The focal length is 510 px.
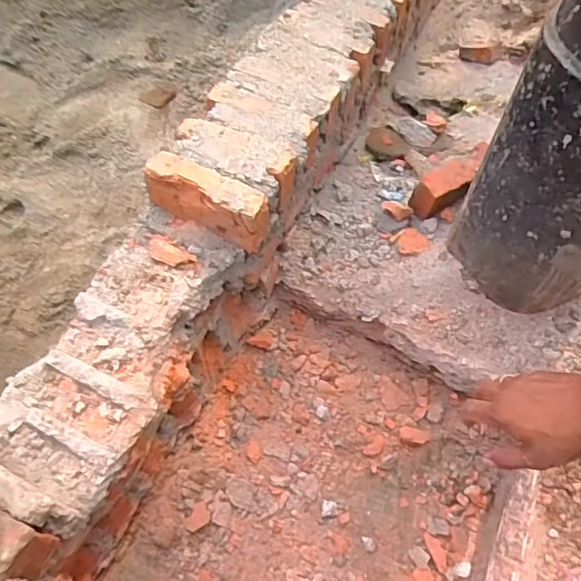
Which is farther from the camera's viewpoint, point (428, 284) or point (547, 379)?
point (428, 284)

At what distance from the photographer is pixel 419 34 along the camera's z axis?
1.043m

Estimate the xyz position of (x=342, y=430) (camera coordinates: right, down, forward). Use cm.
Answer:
(7.8, 21.0, 76.9)

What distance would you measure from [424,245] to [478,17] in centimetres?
62.0

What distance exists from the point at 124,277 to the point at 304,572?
1.461 ft

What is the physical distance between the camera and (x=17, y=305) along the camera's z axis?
77.7 cm

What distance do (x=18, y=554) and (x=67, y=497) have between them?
0.087 meters

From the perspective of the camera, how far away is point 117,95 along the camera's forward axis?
3.164 ft

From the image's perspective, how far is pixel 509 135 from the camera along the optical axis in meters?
0.556

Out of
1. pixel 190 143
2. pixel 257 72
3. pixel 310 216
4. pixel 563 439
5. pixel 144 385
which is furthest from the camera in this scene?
pixel 310 216

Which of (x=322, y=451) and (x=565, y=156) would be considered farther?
(x=322, y=451)

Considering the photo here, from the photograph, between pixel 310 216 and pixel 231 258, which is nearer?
pixel 231 258

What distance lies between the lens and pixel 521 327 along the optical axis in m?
0.706

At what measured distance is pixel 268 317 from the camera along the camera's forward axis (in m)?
0.817

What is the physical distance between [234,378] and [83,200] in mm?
410

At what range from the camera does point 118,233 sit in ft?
2.781

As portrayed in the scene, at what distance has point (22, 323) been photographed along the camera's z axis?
767 mm

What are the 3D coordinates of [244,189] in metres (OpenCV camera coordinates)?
(-0.056, -0.121, 0.616)

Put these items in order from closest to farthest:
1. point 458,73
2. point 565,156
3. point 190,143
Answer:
point 565,156 → point 190,143 → point 458,73

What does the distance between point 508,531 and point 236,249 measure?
0.483 meters

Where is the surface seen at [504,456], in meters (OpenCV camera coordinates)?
(0.215, 0.167, 0.516)

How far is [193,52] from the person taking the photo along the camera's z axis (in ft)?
3.402

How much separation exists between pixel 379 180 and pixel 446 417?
39.9 cm
